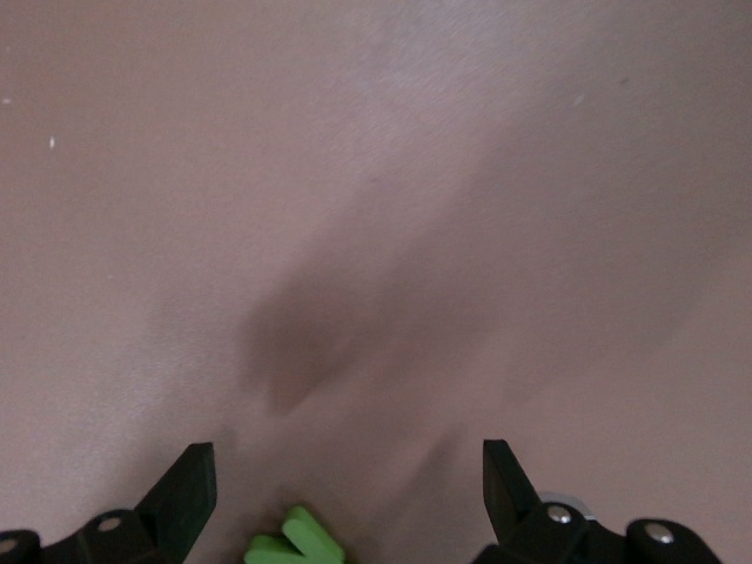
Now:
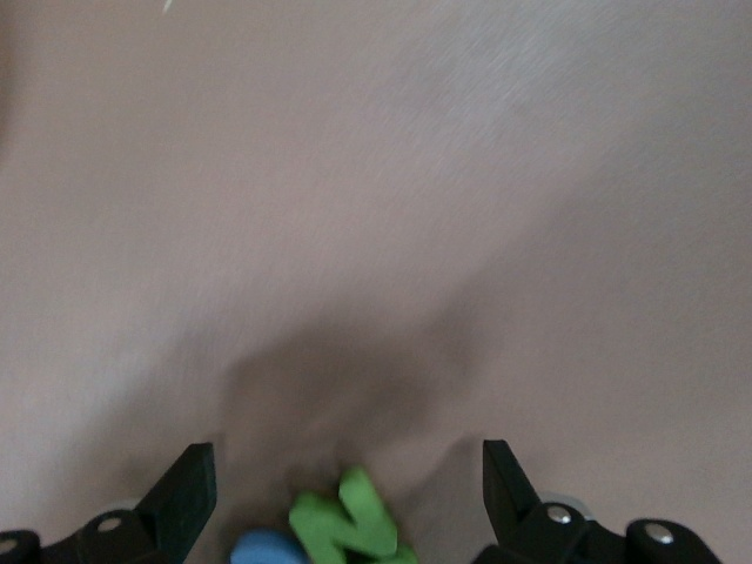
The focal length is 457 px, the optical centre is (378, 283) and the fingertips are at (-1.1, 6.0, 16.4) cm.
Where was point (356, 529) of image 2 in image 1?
[306, 559]
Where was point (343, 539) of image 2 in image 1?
out of view
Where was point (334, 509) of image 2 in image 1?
[284, 545]
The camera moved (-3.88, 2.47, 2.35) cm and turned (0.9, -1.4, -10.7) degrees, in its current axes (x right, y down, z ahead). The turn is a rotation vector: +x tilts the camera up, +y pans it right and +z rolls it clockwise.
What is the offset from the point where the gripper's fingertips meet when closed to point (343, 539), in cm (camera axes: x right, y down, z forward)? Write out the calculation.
In image 1: out of view, so can't triangulate
Estimated depth ~ 15.8 cm
Right of the camera = (x - centre x) * depth / focal length = (343 - 378) * 15.8 / 457 = -1.2 cm
Down from the camera = (y - centre y) * depth / focal length = (539 - 283) * 15.8 / 457 = 8.9 cm
Offset = (right, down, depth) - fingertips = (-1.2, 8.9, 15.8) - (-1.1, 6.0, 16.4) = (-0.1, 2.9, -0.6) cm
Between the fingers? no
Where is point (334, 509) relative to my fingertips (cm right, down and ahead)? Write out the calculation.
In image 1: (284, 545)
Lens distortion: small
With the camera's turn undone = (284, 545) rotated by (-0.9, 1.4, 10.7) degrees = (247, 532)
Disparity in x = 247 - 334 = -87 px
Pixels from centre = 247 - 378 = -131 px
Depth = (focal length * move right - pixels from centre * move ahead) / disparity = (457 * (-3.88) - (-131) * 2.35) / (-87) = (-1773.16 - (-307.85)) / (-87) = -1465.31 / (-87) = 16.8 cm
Right of the camera = (x - centre x) * depth / focal length = (334 - 378) * 16.8 / 457 = -1.6 cm
Down from the camera = (y - centre y) * depth / focal length = (509 - 283) * 16.8 / 457 = 8.3 cm
Offset = (right, down, depth) - fingertips = (-1.6, 8.3, 16.8) - (-1.1, 6.0, 16.4) = (-0.5, 2.3, 0.4) cm
Between the fingers? no
